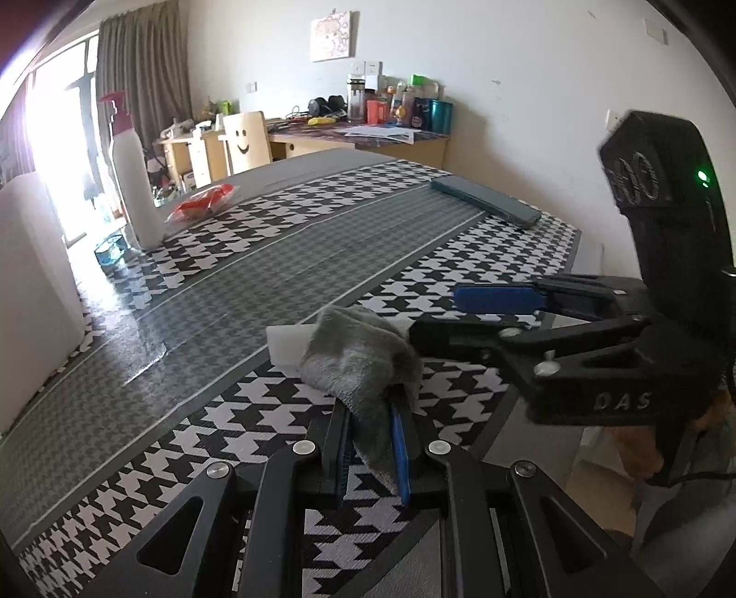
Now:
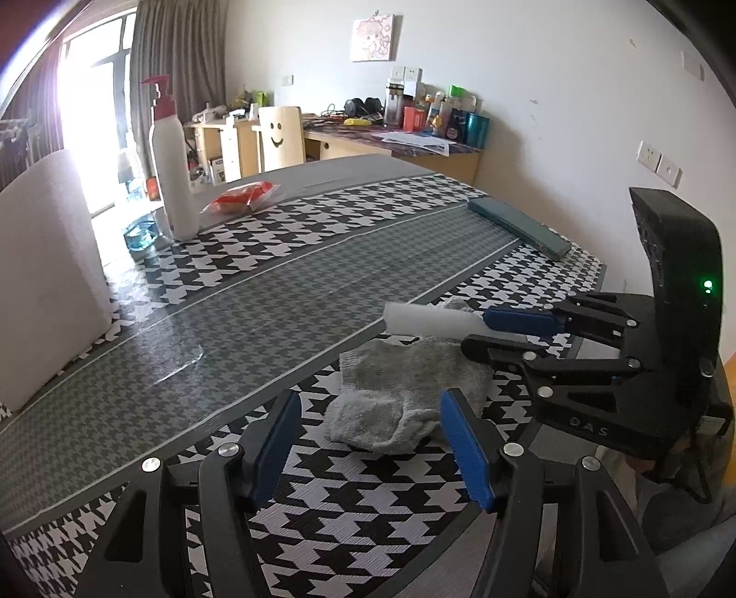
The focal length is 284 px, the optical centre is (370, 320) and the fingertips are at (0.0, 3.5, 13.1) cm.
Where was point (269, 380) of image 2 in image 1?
[227, 369]
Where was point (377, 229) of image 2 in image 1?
[335, 216]
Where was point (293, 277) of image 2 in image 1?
[251, 269]
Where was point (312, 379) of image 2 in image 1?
[268, 364]
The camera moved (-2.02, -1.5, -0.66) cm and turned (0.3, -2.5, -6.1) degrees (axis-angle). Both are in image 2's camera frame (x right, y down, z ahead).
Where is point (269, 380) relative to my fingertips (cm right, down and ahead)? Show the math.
In image 1: (227, 369)
Lens distortion: too large to triangulate
Depth ~ 16.1 cm
Right of the camera ~ -6.1 cm
Down from the camera ~ 3.6 cm
Offset = (right, down, depth) - fingertips = (-6.1, 3.6, 16.1) - (0.0, 3.5, 13.1) = (-6.1, 0.1, 3.0) cm
If I closed now, would that point be between the fingertips? no
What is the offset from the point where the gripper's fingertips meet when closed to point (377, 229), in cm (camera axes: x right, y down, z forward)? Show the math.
In image 1: (335, 216)
Lens distortion: too large to triangulate
Depth ~ 30.0 cm
Right of the camera ~ 0.8 cm
Down from the camera ~ -9.9 cm
Offset = (right, down, depth) - fingertips = (0.8, -9.9, 30.0) - (0.0, 3.5, 13.1) = (0.8, -13.4, 16.9) cm
If I closed now, would that point be between the fingertips? no
